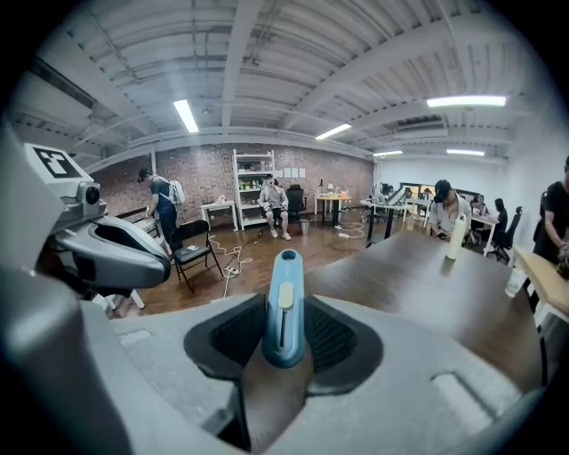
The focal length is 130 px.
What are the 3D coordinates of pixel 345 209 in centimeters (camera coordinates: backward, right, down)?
(-537.8, 250.3, -84.8)

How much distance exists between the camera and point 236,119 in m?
2.76

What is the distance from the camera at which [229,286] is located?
1.44 metres

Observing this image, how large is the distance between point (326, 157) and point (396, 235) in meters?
4.70

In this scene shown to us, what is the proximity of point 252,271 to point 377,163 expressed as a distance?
6811mm

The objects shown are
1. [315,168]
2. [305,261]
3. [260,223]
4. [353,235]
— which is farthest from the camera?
[315,168]

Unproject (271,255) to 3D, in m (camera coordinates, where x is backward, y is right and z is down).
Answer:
(-2.136, -0.227, 0.419)

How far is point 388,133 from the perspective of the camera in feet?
10.76

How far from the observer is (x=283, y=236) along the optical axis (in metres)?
2.82

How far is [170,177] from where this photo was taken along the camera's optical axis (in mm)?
2669

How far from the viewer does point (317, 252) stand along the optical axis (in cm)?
218.3

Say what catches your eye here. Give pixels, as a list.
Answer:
- knife [284, 307]

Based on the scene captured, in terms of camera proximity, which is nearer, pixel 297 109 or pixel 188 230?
pixel 188 230

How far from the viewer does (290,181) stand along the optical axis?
4.09 metres

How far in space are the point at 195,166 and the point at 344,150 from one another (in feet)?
16.98

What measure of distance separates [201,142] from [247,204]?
2051 millimetres

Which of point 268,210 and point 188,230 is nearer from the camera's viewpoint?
point 188,230

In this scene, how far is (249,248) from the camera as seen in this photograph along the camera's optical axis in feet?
7.84
